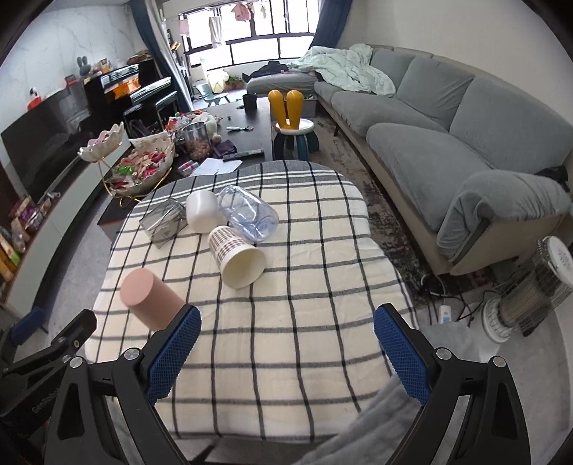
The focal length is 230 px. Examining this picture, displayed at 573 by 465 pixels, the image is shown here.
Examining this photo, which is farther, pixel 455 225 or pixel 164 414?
pixel 455 225

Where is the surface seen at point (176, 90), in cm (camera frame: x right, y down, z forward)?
(-154.4, -202.6, 246.5)

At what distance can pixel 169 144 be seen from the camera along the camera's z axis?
73.6 cm

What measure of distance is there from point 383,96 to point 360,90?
19.3 centimetres

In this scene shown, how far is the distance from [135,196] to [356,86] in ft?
5.906

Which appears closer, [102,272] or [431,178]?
[431,178]

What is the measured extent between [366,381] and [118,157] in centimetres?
247.0

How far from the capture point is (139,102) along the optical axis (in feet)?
5.658

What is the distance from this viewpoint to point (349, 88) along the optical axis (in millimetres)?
1503

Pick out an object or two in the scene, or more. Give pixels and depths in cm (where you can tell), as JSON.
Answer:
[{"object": "small fan heater", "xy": [530, 296]}, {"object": "grey sofa", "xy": [449, 138], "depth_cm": 95.1}]

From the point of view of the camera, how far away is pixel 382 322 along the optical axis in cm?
9.8

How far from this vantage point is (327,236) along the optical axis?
0.407 meters

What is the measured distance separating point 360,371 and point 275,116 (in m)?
1.415

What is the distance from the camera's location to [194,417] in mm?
208

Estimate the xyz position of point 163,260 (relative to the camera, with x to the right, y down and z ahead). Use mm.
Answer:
(-242, 51, 396)

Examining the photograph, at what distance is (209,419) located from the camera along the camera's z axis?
20.9 centimetres

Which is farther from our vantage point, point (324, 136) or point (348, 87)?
point (324, 136)

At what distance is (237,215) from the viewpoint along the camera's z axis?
404 millimetres
